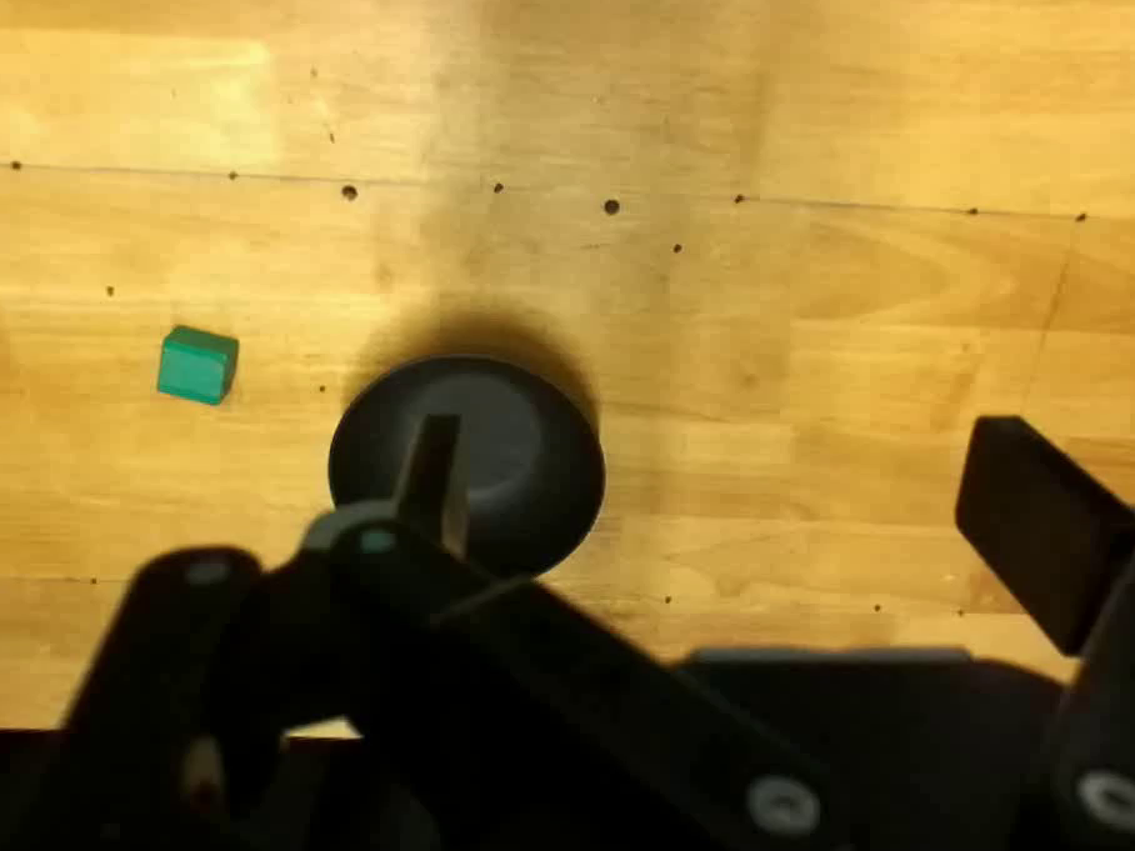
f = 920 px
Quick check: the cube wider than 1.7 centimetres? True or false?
True.
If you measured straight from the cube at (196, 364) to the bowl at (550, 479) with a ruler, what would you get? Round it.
That's roughly 20 centimetres.
